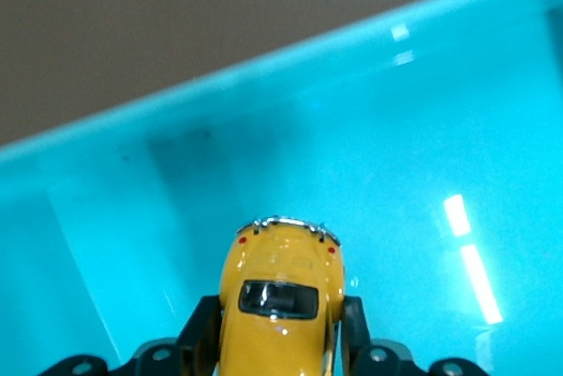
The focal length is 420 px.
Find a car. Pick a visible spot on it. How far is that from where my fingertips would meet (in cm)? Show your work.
Where the fingertips would meet: pixel (283, 320), depth ≈ 16.4 cm
Car: pixel (280, 323), depth ≈ 13.6 cm
Forward = object depth − fingertip depth = 13.6 − 16.4 = -2.8 cm
Right of the fingertips ≈ 0.1 cm
Down from the fingertips ≈ -0.9 cm
Total distance = √(forward² + right² + down²) = √((-2.8)² + 0.1² + (-0.9)²) = 2.9 cm
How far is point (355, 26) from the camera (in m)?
0.21
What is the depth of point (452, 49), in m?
0.21
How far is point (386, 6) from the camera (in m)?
0.21
